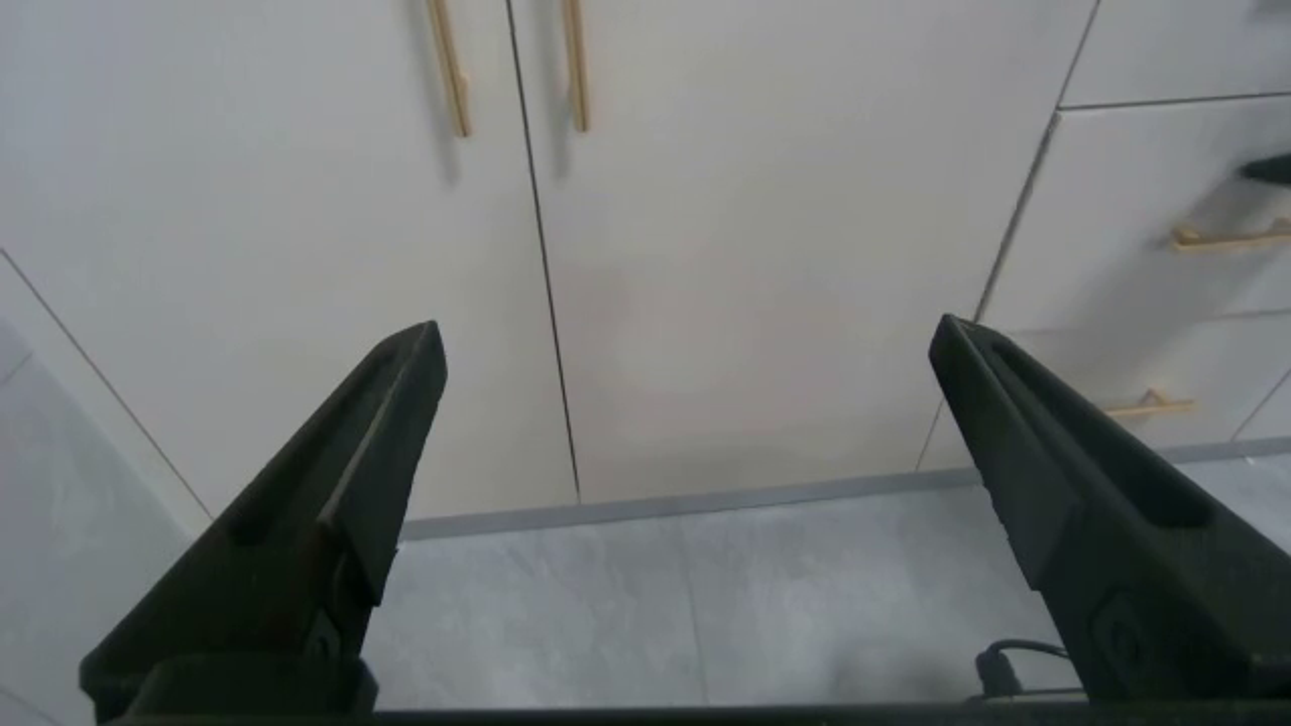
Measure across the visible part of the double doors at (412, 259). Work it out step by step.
True size ≈ 77.3 cm
Endpoints: (13, 259), (993, 259)
Size in the image = 993 − 13 = 980 px
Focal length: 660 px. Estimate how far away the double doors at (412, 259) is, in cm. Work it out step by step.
Depth = focal length × true size / size in the image = 660 × 77.3 / 980 = 52.1 cm
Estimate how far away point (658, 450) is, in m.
0.703
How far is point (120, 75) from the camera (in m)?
0.395
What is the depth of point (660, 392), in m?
0.645
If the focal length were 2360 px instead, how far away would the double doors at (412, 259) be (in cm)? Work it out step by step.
Depth = focal length × true size / size in the image = 2360 × 77.3 / 980 = 186.2 cm
